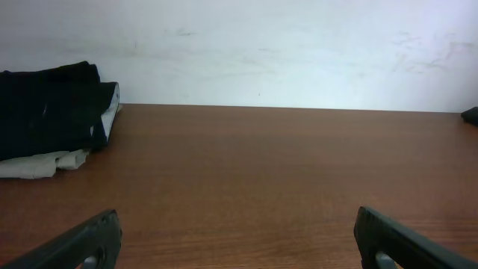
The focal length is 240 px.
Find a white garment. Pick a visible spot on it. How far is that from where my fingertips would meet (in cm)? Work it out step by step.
Where the fingertips would meet: at (237, 220), depth ≈ 9.5 cm
White garment: at (37, 167), depth ≈ 34.2 cm
Forward = object depth − fingertip depth = 34.2 − 9.5 = 24.7 cm
Right of the fingertips ≈ -28.8 cm
Down from the fingertips ≈ 1.2 cm
Distance = √(forward² + right² + down²) = √(24.7² + (-28.8)² + 1.2²) = 38.0 cm
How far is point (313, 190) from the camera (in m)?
0.377
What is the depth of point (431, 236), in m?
0.315
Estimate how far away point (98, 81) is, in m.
0.564
